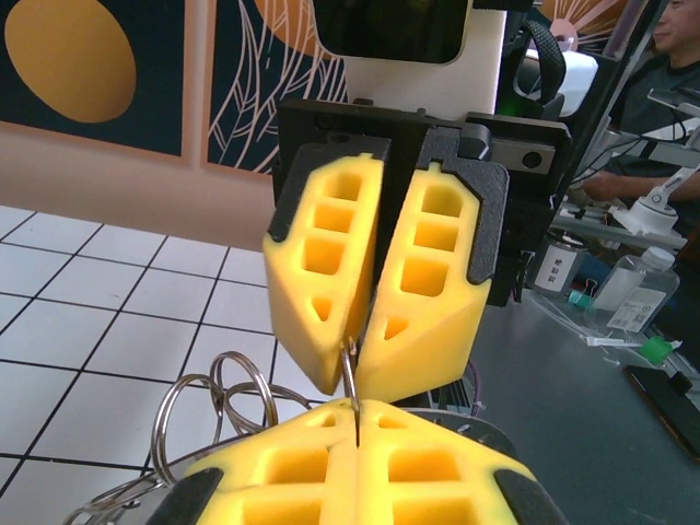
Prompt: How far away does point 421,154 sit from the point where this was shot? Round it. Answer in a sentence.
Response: The distance between the camera and point 421,154 comes out to 0.12 meters.

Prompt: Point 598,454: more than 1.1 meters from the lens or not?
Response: no

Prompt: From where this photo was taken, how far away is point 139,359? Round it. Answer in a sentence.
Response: In this image, the depth of point 139,359 is roughly 0.49 meters.

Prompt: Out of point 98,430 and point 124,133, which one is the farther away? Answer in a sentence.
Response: Depth comparison of point 98,430 and point 124,133: the farther is point 124,133.

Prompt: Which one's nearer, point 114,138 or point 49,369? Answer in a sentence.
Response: Of point 114,138 and point 49,369, nearest the camera position is point 49,369.

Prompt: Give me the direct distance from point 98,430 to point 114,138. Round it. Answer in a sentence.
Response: distance from point 98,430 to point 114,138 is roughly 0.48 meters

